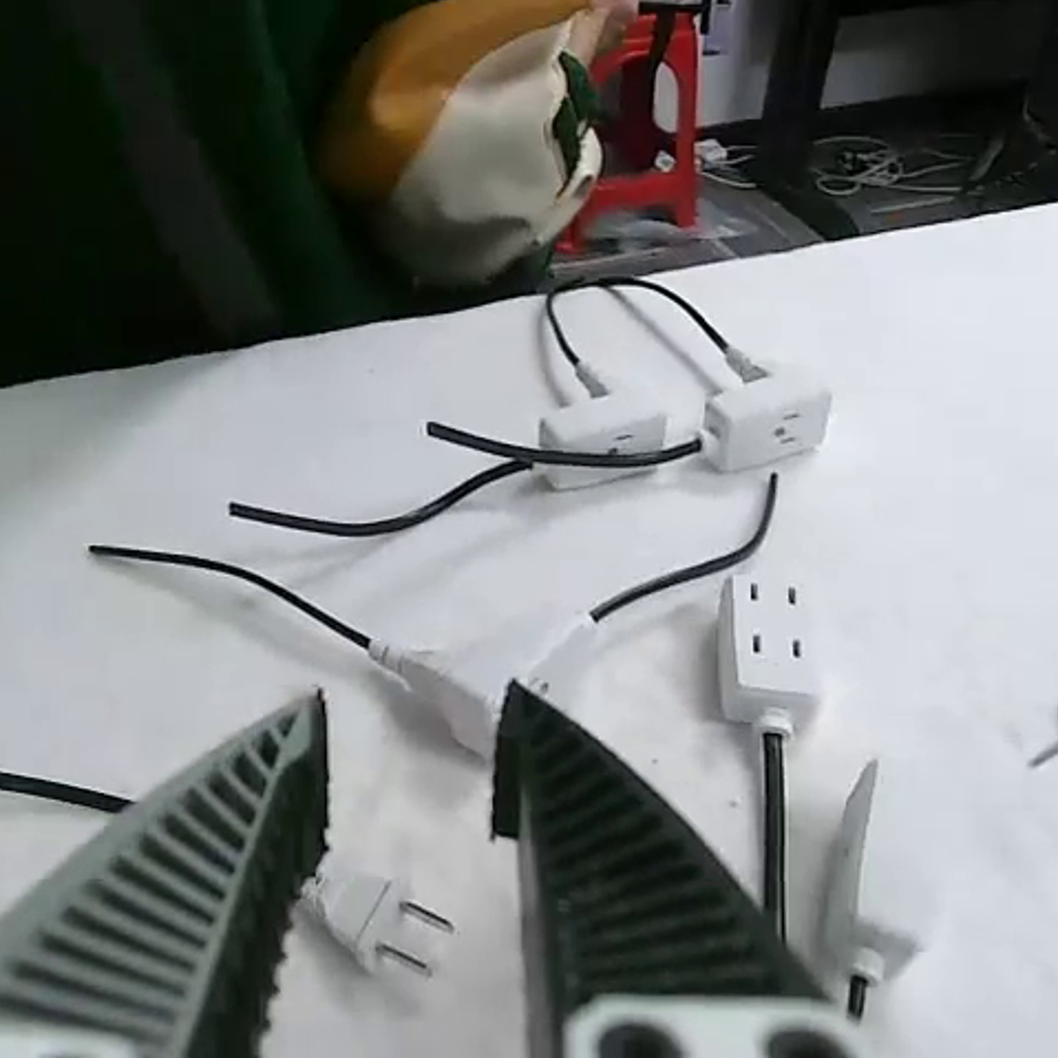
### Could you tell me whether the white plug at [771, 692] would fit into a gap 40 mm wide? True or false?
true

